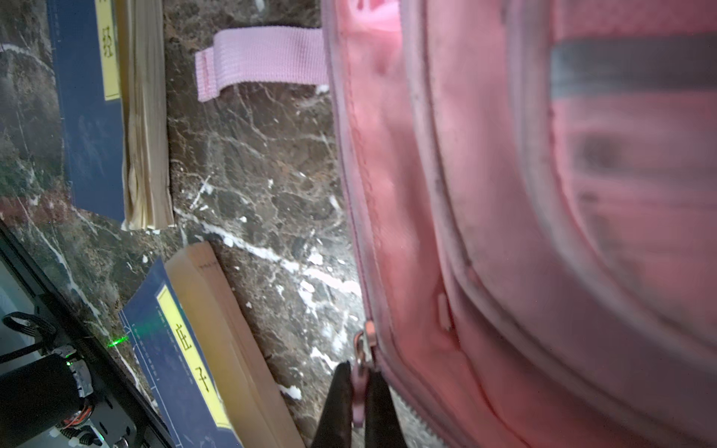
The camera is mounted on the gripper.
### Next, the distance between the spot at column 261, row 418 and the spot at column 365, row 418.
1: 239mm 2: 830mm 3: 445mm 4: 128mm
4: 128mm

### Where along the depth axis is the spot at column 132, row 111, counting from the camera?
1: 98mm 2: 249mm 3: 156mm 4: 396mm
3: 156mm

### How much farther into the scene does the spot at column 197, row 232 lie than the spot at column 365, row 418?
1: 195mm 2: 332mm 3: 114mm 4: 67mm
3: 114mm

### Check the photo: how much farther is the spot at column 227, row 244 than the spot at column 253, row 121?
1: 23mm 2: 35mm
1: 23mm

